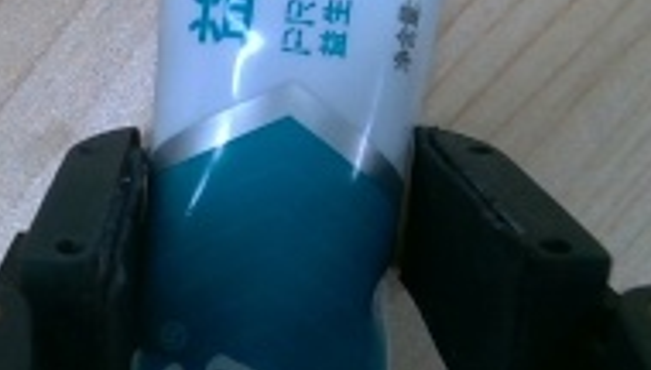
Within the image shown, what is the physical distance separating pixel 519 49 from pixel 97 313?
0.247 feet

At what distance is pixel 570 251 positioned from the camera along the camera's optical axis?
0.07m

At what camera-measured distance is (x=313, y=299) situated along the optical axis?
8.2cm

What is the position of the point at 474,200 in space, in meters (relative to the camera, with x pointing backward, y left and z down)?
(-0.080, -0.015, 0.001)

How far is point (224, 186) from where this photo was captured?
0.267 ft

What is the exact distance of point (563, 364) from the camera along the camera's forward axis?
7.6 centimetres

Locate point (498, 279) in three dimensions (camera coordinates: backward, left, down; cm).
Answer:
(-7.6, -1.6, 0.9)

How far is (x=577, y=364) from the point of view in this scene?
0.08 m

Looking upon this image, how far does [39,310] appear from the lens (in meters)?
0.07

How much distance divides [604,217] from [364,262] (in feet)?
0.16

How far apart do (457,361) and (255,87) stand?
40 millimetres

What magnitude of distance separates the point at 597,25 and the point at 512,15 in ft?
0.04

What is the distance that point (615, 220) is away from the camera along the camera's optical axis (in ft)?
0.39

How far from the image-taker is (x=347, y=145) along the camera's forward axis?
3.31 inches

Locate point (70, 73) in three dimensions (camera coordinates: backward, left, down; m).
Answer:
(-0.109, 0.039, -0.017)

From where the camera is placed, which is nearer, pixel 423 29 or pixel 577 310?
pixel 577 310

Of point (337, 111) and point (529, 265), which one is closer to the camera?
point (529, 265)

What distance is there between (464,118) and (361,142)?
0.113 feet

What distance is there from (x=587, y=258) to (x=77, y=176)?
2.05 inches

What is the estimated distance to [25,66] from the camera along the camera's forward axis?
10.8 cm

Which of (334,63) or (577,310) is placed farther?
(334,63)
